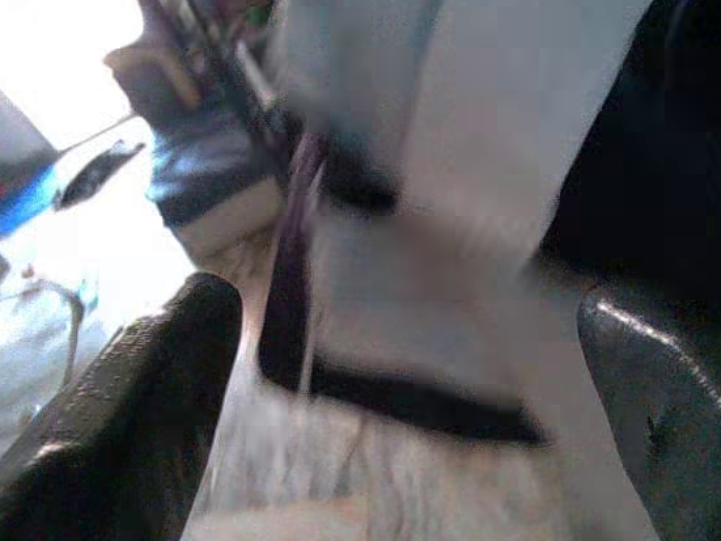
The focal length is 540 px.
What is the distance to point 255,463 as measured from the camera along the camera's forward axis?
1.004 metres

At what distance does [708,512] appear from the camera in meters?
0.064

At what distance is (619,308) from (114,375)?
76mm

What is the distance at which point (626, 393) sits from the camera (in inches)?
3.27

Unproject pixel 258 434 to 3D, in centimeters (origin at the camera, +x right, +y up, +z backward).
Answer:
(-20.0, -32.2, -105.2)

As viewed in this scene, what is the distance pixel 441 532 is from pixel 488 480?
0.374 ft

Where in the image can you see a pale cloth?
(475, 122)

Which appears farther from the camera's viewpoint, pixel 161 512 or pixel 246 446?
pixel 246 446

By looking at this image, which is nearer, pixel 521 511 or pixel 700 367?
pixel 700 367

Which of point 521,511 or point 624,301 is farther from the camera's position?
point 521,511

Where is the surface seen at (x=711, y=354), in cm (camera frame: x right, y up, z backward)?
(4.5, -1.1, -6.7)

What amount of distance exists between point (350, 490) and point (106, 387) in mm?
910

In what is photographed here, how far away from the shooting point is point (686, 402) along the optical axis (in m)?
0.068

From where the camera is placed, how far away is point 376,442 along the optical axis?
3.120 feet

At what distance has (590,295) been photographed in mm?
96

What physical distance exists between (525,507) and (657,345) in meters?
0.843

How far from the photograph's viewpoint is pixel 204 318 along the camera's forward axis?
0.083m

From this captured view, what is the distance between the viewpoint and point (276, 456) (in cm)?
99.8
